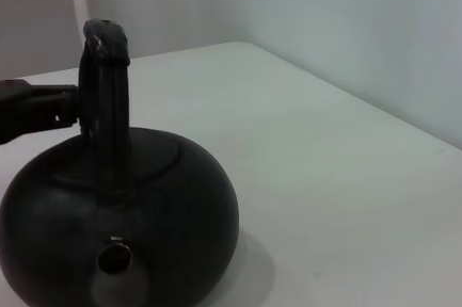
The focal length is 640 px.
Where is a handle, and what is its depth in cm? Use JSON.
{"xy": [102, 78], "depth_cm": 30.3}
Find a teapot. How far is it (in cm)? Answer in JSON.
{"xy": [116, 228], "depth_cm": 30.5}
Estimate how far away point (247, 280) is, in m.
0.386
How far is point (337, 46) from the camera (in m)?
0.650
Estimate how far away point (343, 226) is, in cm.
43.4
